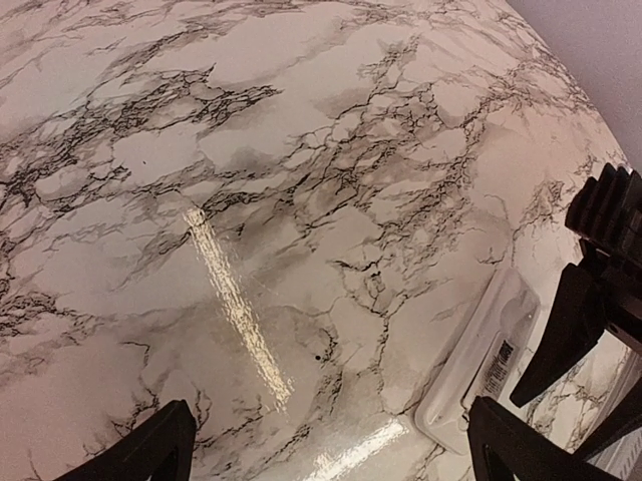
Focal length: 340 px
**In gripper-forward terms, how far away is the remote control at (482,361) from the tips?**
about 7.6 cm

**Which way, and how far, should the hand shift sideways to be centered on the remote control at (482,361)?**
9.2 cm to the right

